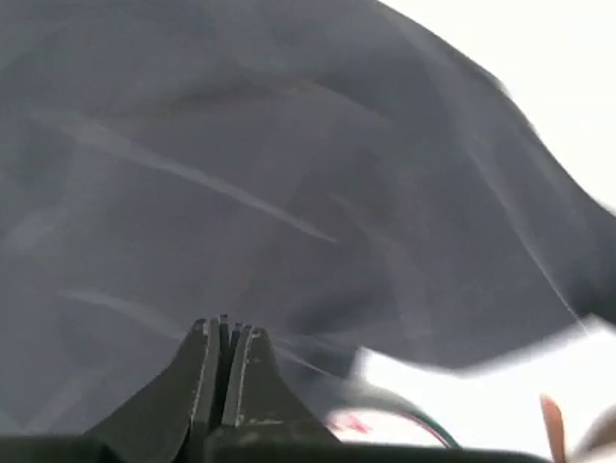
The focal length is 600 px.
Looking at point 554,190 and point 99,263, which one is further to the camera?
point 554,190

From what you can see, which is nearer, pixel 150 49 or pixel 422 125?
pixel 150 49

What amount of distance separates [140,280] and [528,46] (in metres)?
0.31

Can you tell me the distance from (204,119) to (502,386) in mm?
288

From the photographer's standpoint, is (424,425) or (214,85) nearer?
(214,85)

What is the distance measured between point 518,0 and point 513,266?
184 millimetres

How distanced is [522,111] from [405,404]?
8.74 inches

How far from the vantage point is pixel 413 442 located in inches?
16.46

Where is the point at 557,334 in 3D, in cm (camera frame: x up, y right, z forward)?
(-7.6, 18.3, 45.1)

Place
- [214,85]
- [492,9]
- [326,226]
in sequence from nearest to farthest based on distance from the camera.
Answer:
[214,85], [326,226], [492,9]

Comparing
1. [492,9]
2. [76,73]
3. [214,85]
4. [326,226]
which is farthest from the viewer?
[492,9]

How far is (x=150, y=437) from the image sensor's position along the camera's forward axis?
0.07m

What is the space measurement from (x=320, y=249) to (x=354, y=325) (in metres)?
0.06

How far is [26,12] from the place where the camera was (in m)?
0.33

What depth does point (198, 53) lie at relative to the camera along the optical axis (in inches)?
14.24

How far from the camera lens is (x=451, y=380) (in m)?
0.43

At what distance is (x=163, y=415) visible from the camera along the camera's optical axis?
8.5 centimetres

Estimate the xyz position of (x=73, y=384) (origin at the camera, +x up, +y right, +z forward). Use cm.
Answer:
(-9.3, -14.3, 34.7)

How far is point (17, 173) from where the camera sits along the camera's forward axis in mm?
333

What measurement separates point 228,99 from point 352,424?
22.8 centimetres

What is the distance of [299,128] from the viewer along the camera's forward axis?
38.4cm

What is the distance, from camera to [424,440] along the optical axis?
421 millimetres

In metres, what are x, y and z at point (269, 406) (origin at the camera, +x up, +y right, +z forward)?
(-0.027, -0.006, 0.091)
